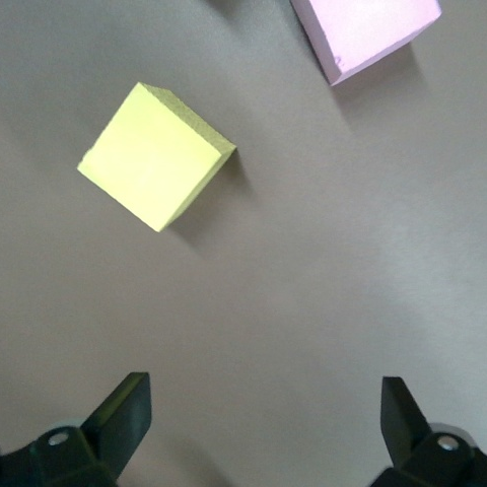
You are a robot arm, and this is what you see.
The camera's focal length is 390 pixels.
If this photo were mirrored left-to-right, would the matte yellow foam cube at <156, 154> then appear to the left of the pink block at <352, 32>?
Answer:
No.
Would the pink block at <352, 32> sit on the left once the photo is rotated through 180 degrees?
Answer:
Yes.
After a quarter turn clockwise of the image, which of the pink block at <352, 32> or the matte yellow foam cube at <156, 154> lies closer to the left edge?
Answer:
The matte yellow foam cube.
If I pad the canvas so the matte yellow foam cube at <156, 154> ends up centred, which side needs no padding, left or right?
Answer:
Right.
